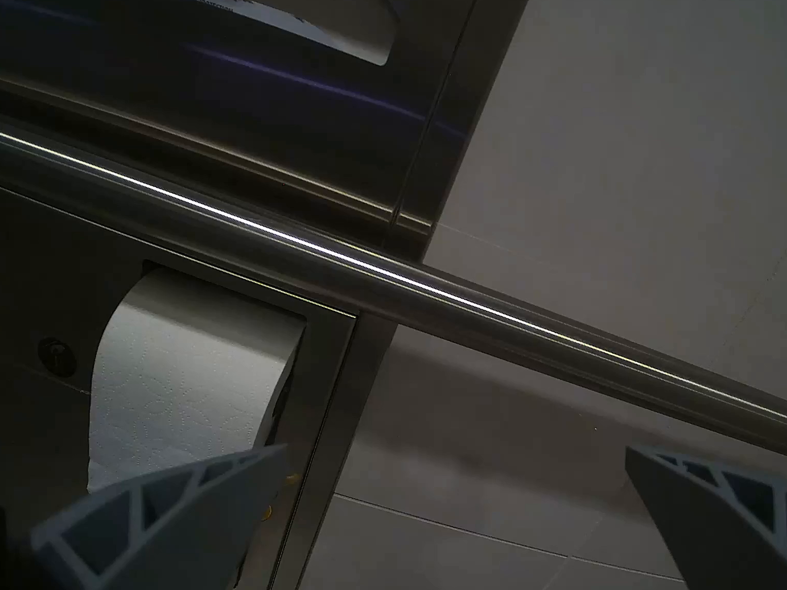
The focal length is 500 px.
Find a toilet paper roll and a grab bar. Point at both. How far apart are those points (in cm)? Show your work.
Toilet paper roll: pixel (194, 359), depth ≈ 32.4 cm
Grab bar: pixel (423, 299), depth ≈ 28.2 cm
Offset in the image plane ≈ 16.1 cm
Depth offset = 32.4 - 28.2 = 4.2 cm
Distance = sqrt(offset in the image plane^2 + depth offset^2) = sqrt(16.1^2 + 4.2^2) = 16.6 cm
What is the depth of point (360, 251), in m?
0.281
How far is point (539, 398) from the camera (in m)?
0.397
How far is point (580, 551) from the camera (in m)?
0.478
